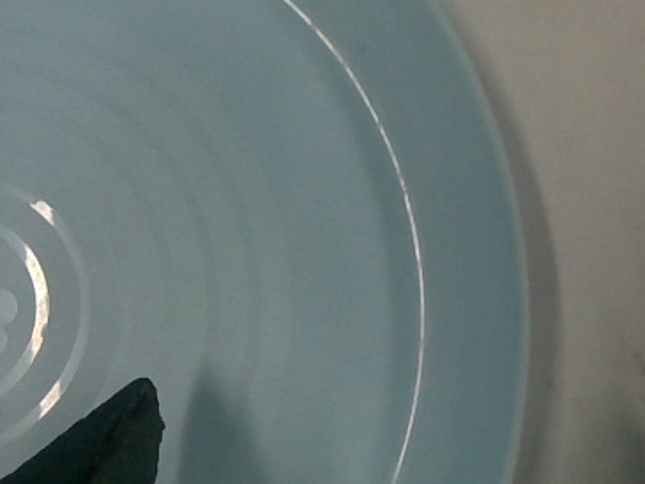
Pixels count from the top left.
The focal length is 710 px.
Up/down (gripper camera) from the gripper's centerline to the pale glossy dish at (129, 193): up
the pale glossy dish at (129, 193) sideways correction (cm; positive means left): +5.3
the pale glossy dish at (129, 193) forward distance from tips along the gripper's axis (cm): 3.1
